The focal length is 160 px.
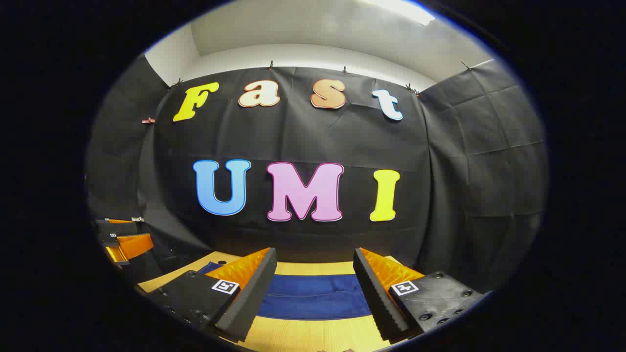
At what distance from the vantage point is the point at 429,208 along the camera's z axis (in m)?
0.868

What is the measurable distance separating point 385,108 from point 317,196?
792mm

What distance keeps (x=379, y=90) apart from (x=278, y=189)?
103.3 centimetres

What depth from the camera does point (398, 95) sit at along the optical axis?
925 mm

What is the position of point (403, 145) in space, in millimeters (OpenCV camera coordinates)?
(566, -241, 855)

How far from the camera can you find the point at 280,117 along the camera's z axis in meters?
0.772

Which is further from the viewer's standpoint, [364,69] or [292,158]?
[364,69]

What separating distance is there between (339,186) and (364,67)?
123.0cm

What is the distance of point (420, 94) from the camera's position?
975 mm

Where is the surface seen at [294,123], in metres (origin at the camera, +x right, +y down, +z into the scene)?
(-0.097, -0.328, 0.764)

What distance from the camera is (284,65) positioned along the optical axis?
2.995 ft

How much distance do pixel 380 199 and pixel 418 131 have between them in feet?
2.180

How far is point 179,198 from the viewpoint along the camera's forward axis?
0.678 meters

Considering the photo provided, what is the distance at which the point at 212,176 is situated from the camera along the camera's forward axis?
711 mm

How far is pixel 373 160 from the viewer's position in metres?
0.802

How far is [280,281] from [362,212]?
556 mm

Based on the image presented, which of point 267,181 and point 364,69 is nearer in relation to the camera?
point 267,181

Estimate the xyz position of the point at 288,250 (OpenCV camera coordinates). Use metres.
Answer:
(-0.131, 0.417, 0.740)

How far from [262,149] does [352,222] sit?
0.621m

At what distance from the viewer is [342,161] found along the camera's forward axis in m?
0.773
